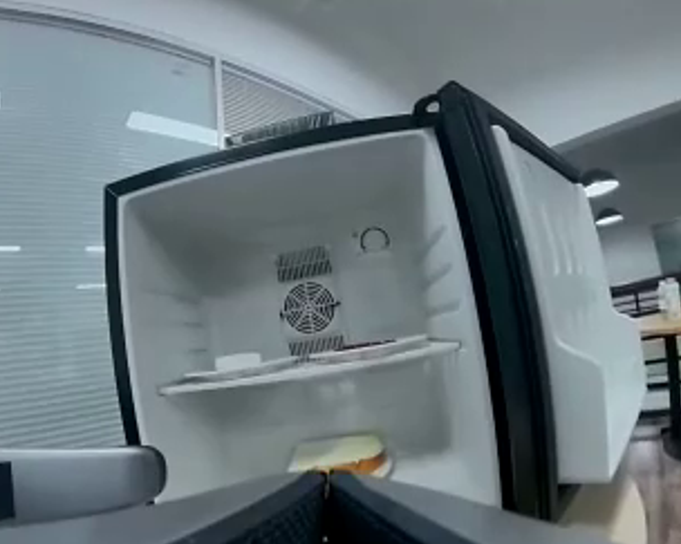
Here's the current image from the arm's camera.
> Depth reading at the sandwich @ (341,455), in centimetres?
42.9 cm
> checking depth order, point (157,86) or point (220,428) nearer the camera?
Point (220,428)
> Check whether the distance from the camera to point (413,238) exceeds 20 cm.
Yes
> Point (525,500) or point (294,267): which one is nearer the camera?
Point (525,500)
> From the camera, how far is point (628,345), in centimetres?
44.3 cm
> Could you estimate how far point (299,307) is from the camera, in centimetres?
53.5 cm
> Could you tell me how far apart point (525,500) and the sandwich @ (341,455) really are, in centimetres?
24.9 cm
